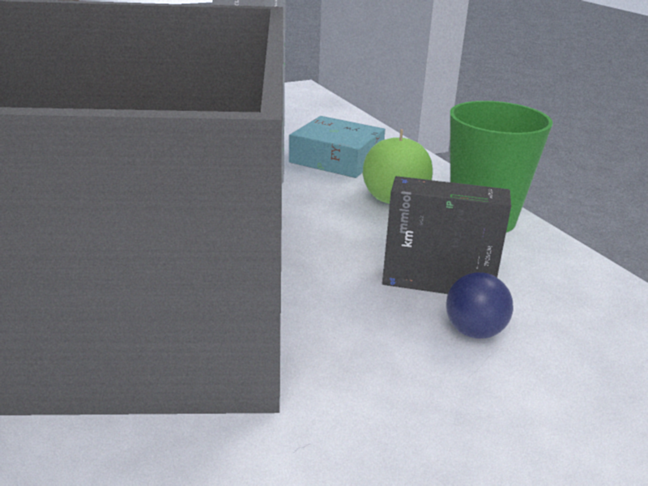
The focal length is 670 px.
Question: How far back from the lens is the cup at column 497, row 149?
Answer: About 516 mm.

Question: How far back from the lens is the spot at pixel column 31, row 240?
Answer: About 311 mm.

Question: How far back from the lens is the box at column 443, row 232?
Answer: About 458 mm.

